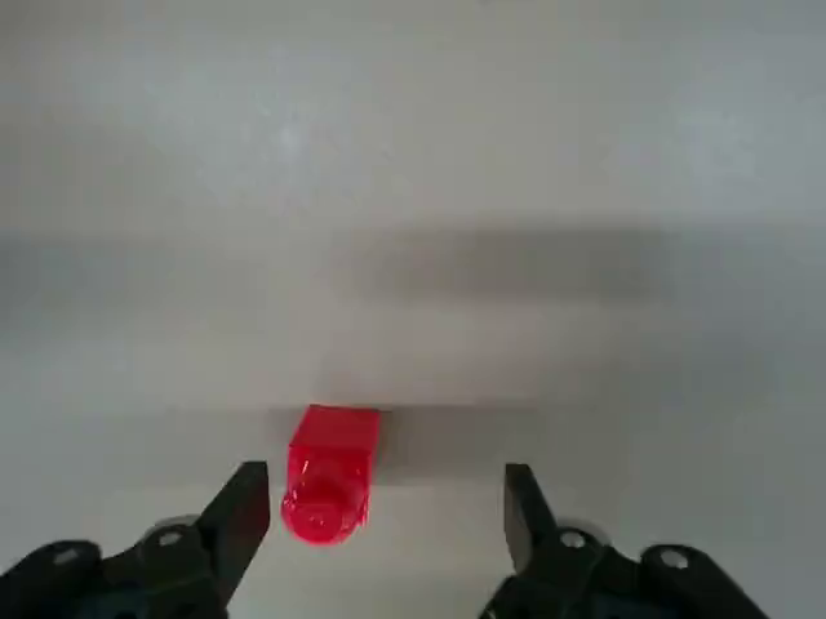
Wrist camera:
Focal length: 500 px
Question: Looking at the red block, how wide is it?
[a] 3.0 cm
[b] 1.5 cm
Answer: a

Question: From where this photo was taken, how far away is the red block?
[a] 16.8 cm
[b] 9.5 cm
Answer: a

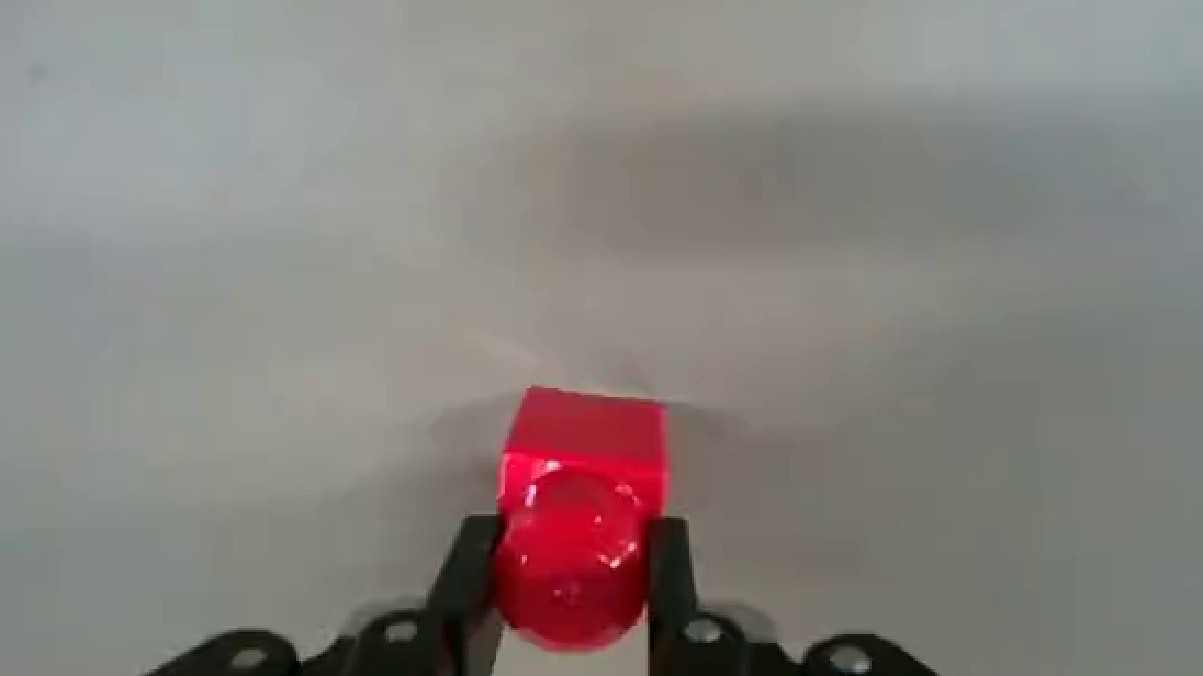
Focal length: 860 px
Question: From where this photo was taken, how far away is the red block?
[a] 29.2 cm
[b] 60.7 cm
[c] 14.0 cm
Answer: c

